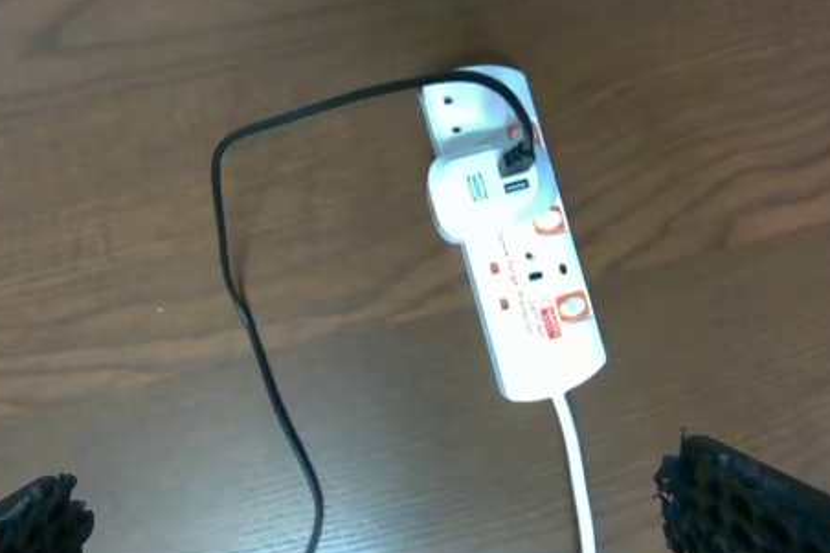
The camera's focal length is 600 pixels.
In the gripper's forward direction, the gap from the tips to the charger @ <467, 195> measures 25.2 centimeters.
